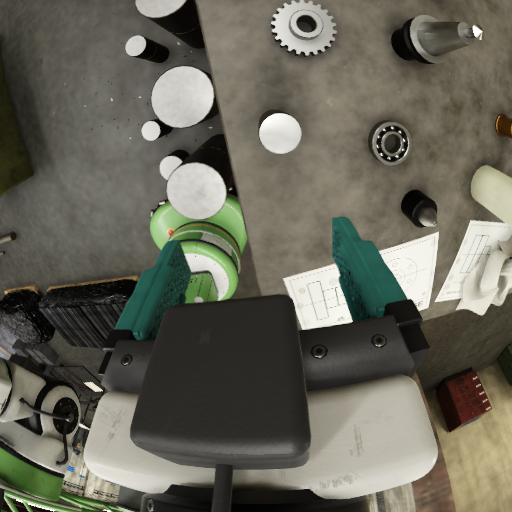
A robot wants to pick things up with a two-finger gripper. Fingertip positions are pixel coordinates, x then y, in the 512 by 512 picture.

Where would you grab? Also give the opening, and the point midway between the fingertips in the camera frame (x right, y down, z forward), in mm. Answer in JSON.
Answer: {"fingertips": [[252, 144], [302, 114]], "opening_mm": 61, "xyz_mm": [22, -129, 236]}

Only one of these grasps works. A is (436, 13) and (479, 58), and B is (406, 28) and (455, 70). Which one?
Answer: A

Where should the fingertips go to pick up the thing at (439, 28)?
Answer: [[448, 12], [465, 57]]

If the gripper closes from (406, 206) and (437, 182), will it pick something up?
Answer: No

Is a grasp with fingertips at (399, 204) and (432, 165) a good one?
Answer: No

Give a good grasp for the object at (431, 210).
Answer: [[409, 232], [440, 196]]

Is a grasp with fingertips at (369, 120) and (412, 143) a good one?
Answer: Yes

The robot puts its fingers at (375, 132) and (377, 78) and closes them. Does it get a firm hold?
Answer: No

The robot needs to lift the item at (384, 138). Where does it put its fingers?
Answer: [[378, 168], [397, 114]]

